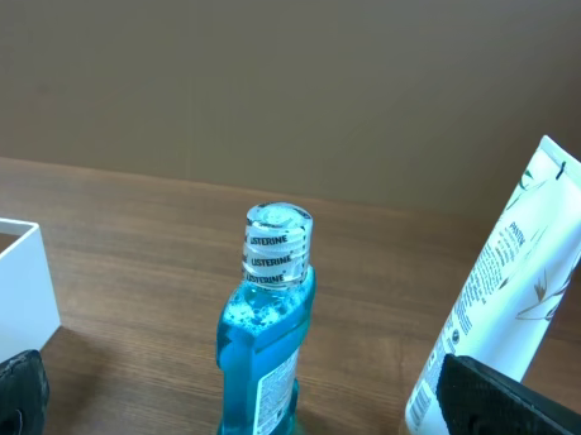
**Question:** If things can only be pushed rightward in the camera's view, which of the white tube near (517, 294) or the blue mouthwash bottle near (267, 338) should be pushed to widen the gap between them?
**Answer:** The white tube.

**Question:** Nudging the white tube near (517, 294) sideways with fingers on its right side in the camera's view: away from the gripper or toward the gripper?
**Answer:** Toward the gripper.

